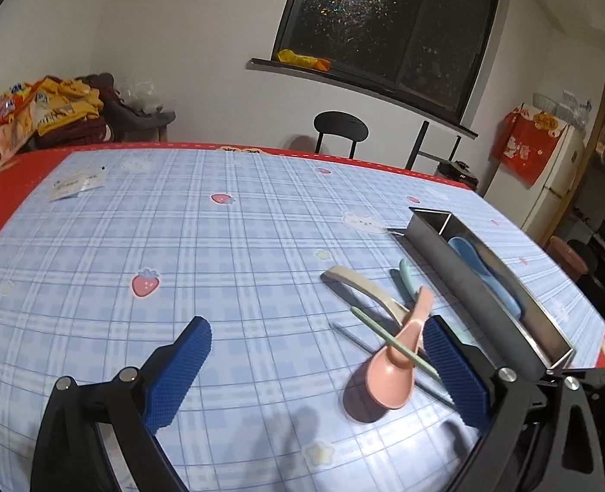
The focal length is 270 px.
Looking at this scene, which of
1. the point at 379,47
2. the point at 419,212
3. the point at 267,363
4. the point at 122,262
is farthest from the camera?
the point at 379,47

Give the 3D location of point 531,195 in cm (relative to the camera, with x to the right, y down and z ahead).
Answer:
(156.9, -35.3, 130.7)

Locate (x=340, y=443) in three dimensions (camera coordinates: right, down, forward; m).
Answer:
(0.021, 0.119, 0.127)

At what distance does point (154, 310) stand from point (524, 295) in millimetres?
395

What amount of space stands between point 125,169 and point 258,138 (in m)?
0.938

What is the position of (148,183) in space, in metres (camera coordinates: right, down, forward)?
(-0.209, -0.084, 0.311)

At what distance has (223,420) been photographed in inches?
4.95

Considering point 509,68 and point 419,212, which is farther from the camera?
point 509,68

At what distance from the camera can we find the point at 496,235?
466mm

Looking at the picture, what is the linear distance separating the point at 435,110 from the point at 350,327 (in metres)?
1.759

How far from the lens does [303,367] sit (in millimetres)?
168

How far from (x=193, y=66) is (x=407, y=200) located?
3.380 ft

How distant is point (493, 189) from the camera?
1.631 meters

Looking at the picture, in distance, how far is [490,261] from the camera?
0.296 m

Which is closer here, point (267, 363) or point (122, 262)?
point (267, 363)

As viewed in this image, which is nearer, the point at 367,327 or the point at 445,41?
the point at 367,327

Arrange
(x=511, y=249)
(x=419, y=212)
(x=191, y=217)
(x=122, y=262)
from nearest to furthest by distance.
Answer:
(x=122, y=262) → (x=191, y=217) → (x=419, y=212) → (x=511, y=249)

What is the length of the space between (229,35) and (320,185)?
0.958 metres

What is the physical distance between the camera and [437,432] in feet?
0.446

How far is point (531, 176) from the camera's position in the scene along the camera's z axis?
1281 millimetres

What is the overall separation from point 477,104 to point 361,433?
2041 mm

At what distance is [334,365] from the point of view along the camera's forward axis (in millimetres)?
174

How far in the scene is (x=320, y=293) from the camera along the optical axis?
0.753ft
